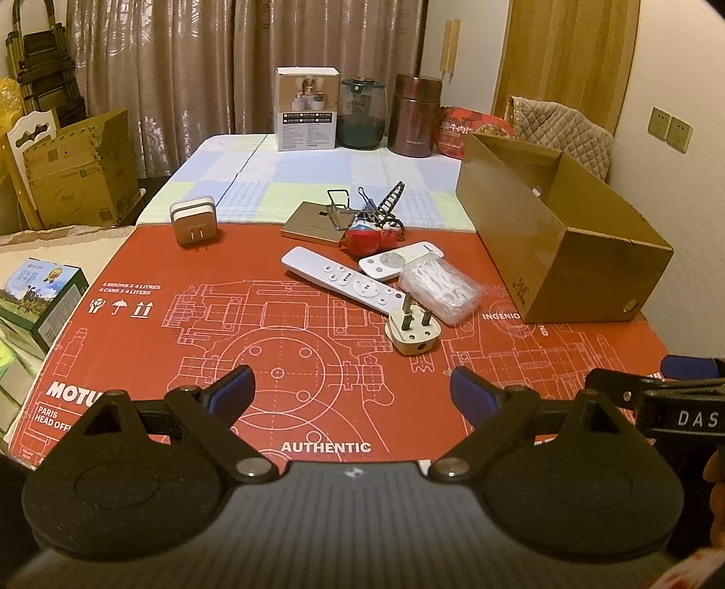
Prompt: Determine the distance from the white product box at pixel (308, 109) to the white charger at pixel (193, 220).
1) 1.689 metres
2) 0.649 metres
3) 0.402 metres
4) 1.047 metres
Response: 3

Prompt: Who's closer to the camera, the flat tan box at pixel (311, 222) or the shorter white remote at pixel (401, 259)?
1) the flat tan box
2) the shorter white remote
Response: 2

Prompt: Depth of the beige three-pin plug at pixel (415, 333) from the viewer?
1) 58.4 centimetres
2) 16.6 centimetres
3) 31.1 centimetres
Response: 3

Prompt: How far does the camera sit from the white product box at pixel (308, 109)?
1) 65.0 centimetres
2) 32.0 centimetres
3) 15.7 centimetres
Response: 1

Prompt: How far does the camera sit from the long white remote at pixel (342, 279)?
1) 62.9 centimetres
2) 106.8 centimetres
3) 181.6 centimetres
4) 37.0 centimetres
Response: 4

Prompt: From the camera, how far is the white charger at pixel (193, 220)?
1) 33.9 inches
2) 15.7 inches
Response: 2

